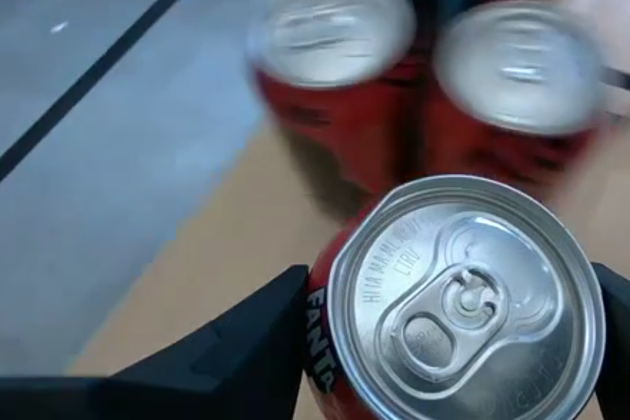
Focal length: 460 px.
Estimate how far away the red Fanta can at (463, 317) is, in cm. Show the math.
Actual size ≈ 5.0 cm
Edge pixels: (358, 227), (577, 415)
Apparent size = √((577 - 358)² + (415 - 227)²) = 289 px
Distance = focal length × actual size / apparent size = 460 × 5.0 / 289 = 8.0 cm
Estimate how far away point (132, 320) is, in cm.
24.3
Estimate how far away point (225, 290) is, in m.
0.249
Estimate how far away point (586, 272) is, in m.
0.087
